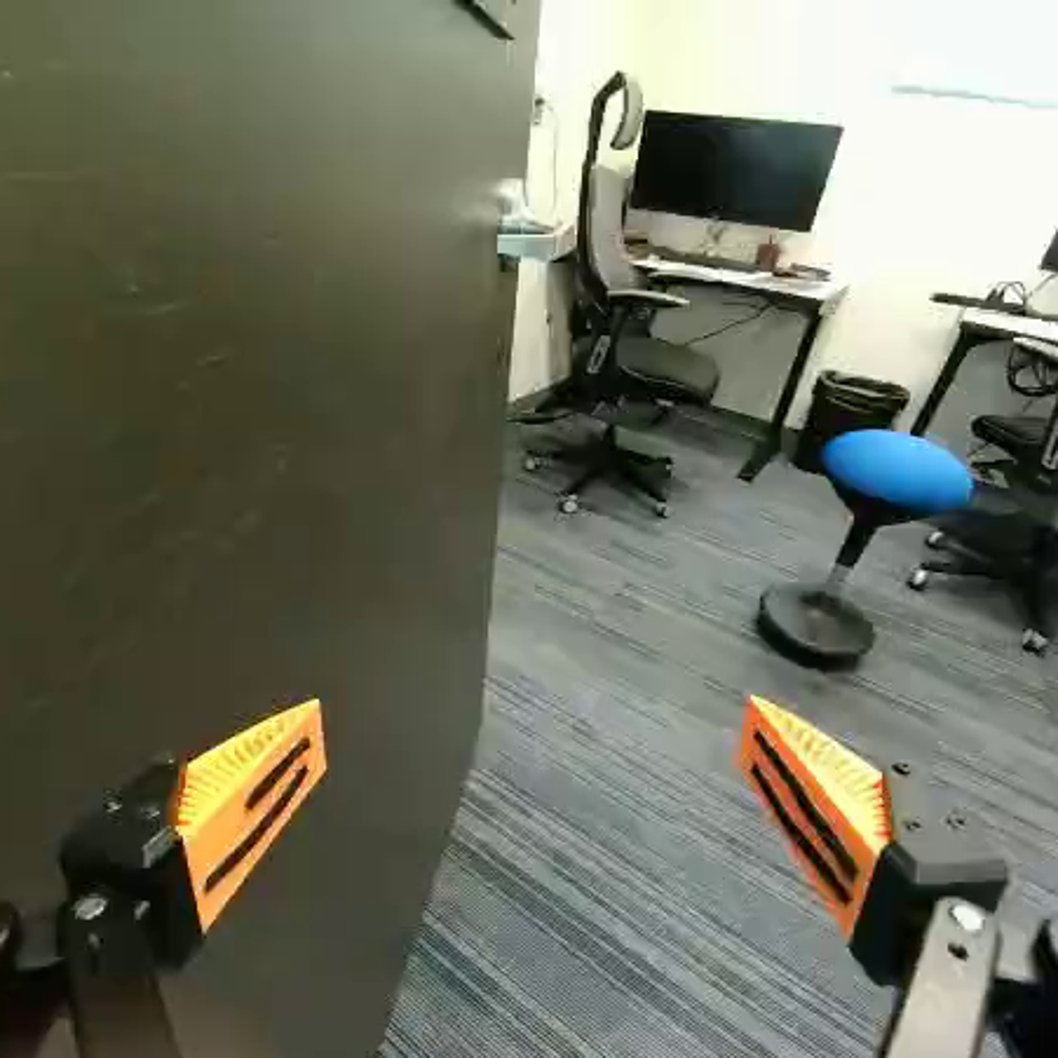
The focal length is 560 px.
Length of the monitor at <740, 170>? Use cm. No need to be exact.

Maybe 77 centimetres.

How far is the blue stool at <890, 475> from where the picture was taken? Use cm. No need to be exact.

That's 124 centimetres.

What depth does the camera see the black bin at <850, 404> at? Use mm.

Roughly 2405 millimetres from the viewpoint.

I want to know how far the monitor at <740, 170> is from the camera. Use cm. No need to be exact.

Somewhere near 226 centimetres.

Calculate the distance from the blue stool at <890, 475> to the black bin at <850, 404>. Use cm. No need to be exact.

Straight line: 142 centimetres.

